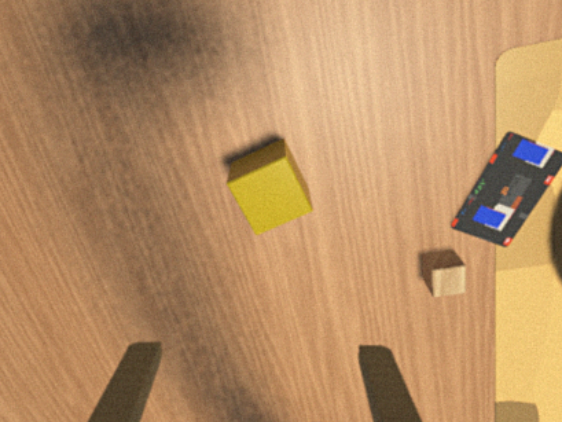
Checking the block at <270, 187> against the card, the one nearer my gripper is the block.
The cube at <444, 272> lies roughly 11 inches from the fingertips.
